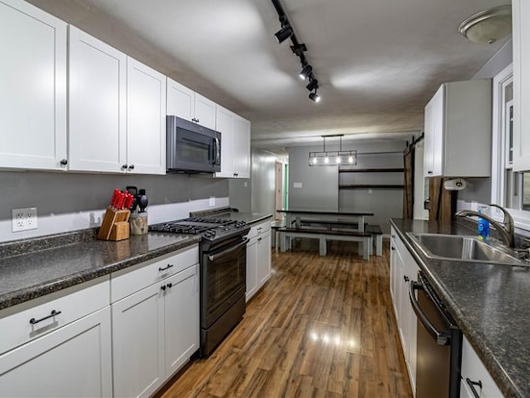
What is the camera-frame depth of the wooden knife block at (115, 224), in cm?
184.9
